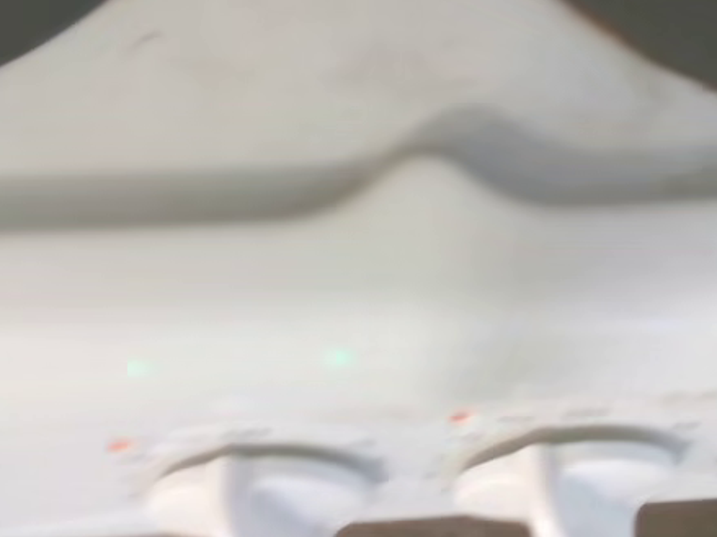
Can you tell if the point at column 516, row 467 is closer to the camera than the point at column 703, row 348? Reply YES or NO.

NO

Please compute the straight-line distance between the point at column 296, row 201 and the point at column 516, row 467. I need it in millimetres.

About 77 millimetres apart.

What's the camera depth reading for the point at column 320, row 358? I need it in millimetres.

Maybe 173 millimetres.

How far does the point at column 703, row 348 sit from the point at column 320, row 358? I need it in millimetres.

About 69 millimetres, straight-line.

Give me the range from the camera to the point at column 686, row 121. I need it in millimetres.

About 183 millimetres.

